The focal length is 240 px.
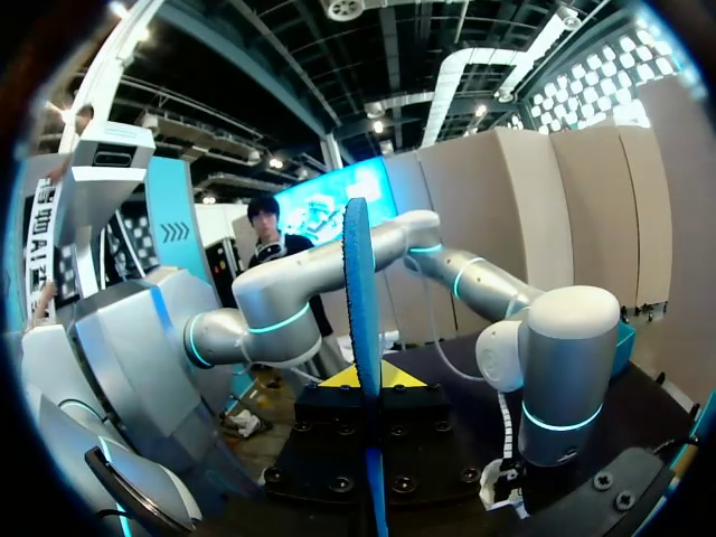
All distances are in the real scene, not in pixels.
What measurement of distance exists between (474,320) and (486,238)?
0.756 meters

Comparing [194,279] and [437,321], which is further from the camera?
[437,321]

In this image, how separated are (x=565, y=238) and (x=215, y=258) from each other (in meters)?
3.594

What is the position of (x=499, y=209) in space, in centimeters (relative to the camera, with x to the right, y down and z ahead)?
(95.7, -49.8, 156.0)

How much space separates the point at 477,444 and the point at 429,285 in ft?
5.410

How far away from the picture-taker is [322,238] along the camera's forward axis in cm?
185.4

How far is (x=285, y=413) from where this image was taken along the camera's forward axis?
1776 millimetres

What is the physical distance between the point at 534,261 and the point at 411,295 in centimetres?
113.2

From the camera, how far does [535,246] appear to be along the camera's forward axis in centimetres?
152.4

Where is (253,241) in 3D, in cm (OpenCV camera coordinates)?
(-129.4, -36.8, 229.0)

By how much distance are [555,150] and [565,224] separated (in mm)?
702

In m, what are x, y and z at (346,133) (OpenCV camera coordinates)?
(-0.631, -3.279, 4.731)

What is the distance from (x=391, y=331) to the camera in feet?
7.457

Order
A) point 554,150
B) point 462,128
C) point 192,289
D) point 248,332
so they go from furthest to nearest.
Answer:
point 462,128, point 554,150, point 192,289, point 248,332

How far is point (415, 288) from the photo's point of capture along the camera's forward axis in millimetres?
2100

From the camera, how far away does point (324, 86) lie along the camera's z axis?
342.2cm

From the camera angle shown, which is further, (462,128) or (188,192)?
(462,128)

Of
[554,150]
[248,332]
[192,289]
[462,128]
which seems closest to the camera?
[248,332]

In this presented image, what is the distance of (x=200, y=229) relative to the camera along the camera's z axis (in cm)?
257.6

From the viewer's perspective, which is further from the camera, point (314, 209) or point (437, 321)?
point (437, 321)

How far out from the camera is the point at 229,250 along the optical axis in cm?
226.8

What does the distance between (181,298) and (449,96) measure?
5.509 meters

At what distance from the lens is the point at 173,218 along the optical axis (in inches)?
67.60
